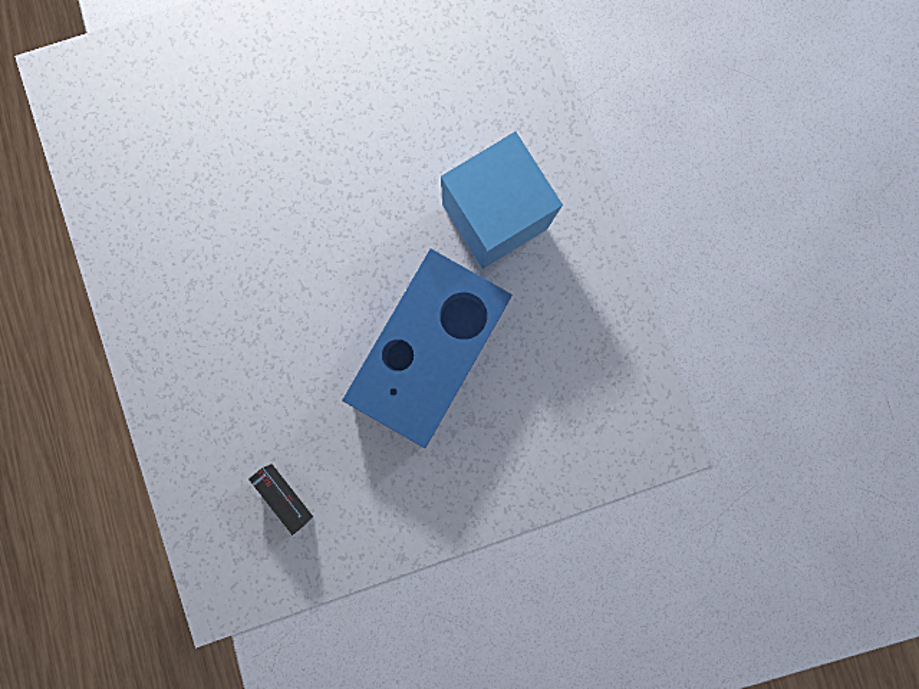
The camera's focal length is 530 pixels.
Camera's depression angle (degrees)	87
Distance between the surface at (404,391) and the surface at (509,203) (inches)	5.7
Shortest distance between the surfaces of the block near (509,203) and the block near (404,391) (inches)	0.5
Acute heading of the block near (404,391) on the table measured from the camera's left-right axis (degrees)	60
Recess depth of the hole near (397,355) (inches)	1.2
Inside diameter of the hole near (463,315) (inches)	1.3
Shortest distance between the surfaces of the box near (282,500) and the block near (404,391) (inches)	3.0
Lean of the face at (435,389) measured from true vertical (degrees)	90
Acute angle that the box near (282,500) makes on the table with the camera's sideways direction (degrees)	51
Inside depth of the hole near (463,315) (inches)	1.1
